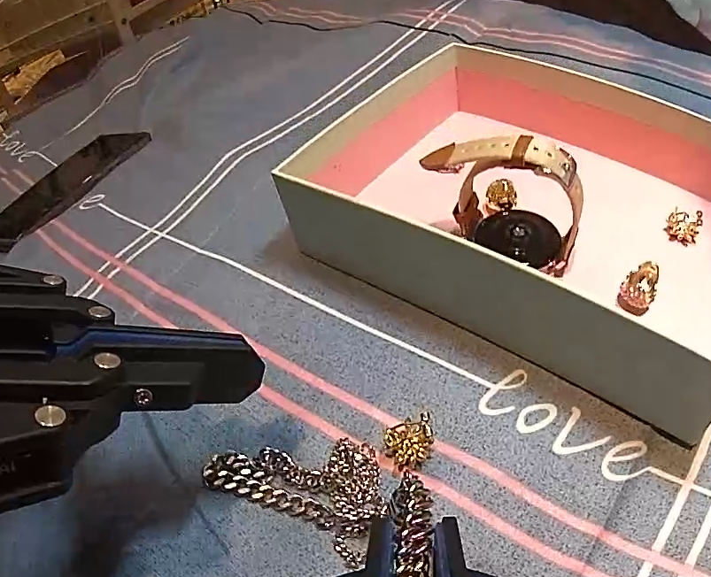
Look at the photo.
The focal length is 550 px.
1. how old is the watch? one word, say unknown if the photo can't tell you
Unknown
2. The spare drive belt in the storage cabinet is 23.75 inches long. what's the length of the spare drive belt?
23.75 inches
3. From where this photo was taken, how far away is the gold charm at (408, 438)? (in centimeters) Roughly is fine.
19
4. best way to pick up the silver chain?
Grip gently, lift slowly to avoid tangles
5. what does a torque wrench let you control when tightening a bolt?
The torque applied
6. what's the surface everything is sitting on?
It's a blue-grey cloth with pink and white lines and writing on it.
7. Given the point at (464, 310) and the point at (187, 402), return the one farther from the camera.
point at (464, 310)
